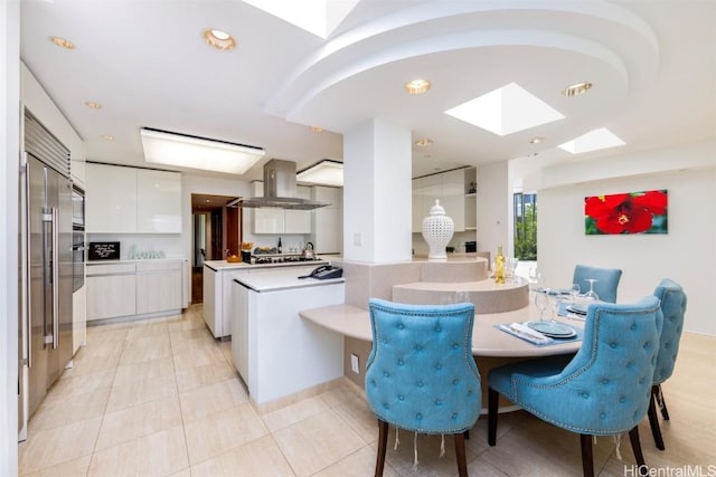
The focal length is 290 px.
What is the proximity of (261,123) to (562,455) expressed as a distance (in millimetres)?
3415

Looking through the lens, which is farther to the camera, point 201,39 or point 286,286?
point 286,286

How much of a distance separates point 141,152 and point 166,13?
3077mm

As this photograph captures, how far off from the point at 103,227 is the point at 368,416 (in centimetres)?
463

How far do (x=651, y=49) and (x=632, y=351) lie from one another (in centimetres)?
162

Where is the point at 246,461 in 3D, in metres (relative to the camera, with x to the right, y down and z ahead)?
(-0.64, 1.28, 1.67)

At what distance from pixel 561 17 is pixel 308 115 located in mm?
1651

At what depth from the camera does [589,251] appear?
4523mm

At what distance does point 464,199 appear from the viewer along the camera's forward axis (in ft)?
14.2

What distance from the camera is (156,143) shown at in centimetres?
316

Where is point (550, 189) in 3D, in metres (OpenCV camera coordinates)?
(3.31, -0.84, 4.98)

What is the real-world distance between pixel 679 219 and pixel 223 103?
5528 millimetres

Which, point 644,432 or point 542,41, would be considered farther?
point 644,432

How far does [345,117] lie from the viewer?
237 cm

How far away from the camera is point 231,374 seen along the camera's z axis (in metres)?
2.70

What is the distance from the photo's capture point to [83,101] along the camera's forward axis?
7.73ft

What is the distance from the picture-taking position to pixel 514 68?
1664 millimetres

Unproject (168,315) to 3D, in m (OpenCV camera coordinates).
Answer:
(-3.01, 1.23, 4.61)

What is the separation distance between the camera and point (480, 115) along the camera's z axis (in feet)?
8.61

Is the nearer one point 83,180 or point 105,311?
point 83,180

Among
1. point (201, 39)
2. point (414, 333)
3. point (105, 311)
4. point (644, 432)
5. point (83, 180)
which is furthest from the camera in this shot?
point (105, 311)

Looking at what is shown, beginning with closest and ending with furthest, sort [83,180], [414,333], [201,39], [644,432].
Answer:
1. [414,333]
2. [201,39]
3. [644,432]
4. [83,180]

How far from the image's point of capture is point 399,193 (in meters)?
2.56
